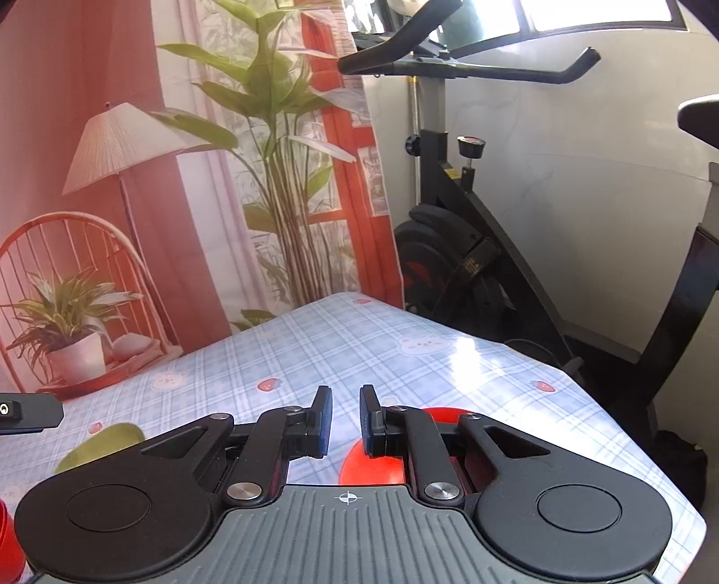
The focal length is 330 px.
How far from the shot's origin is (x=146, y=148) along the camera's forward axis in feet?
1.532

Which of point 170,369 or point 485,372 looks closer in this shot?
point 485,372

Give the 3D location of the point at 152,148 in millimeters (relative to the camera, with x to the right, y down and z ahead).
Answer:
(-342, -293, 472)

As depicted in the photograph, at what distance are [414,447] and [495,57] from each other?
1.011 meters

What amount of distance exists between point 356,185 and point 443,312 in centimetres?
35.1

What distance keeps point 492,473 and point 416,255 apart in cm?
81.9

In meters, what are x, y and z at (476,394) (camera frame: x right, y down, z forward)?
(0.128, 0.079, 0.305)

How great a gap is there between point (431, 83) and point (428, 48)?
16.8 cm

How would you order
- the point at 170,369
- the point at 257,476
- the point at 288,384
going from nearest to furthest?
the point at 257,476 < the point at 288,384 < the point at 170,369

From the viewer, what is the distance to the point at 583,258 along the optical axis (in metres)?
0.676

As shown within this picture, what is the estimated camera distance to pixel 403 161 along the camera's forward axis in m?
1.016

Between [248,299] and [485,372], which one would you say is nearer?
[485,372]

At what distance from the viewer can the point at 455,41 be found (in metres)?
0.884

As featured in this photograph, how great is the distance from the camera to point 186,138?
0.495 metres

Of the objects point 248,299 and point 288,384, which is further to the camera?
point 248,299

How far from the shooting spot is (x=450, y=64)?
1.765ft

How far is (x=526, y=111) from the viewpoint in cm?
65.8

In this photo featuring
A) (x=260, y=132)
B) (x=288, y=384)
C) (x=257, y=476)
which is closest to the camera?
(x=257, y=476)

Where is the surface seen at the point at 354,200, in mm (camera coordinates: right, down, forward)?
(19, -234, 668)

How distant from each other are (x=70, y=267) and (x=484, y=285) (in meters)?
0.828

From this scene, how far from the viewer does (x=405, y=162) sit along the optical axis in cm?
101.8

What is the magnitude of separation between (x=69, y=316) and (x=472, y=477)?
0.713m

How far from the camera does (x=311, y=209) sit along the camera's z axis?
63.9 cm
